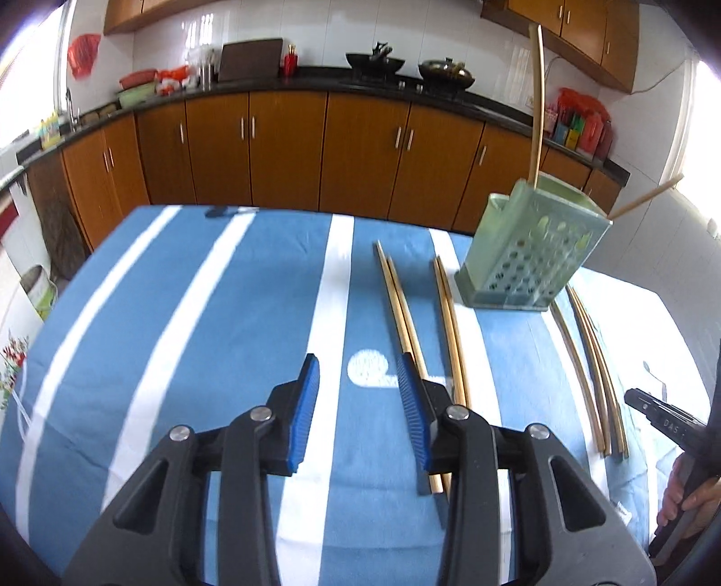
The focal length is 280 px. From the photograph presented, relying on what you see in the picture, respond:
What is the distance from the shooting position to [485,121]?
1.06 meters

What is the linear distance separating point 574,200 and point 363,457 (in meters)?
0.33

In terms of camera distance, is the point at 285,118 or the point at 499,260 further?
the point at 285,118

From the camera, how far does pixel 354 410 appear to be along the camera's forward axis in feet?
0.61

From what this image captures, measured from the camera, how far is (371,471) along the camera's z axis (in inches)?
6.15

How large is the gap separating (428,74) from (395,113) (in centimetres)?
39.7

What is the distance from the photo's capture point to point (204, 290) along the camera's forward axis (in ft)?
0.80

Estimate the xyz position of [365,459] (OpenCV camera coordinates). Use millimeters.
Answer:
(4, 111, 162)

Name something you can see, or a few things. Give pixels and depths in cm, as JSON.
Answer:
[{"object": "pale green perforated holder", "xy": [532, 253], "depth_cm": 22.5}]

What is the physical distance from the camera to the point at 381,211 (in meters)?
1.48

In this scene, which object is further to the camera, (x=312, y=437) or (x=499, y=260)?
(x=499, y=260)

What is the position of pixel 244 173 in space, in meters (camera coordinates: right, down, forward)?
(-0.616, -0.646, 1.298)

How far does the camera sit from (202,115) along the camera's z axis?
102.7 centimetres

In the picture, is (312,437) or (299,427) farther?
(312,437)

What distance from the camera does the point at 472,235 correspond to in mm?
1586

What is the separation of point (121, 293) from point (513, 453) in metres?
0.35

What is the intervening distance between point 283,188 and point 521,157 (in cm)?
130.6

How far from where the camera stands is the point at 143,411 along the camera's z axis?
0.15 meters
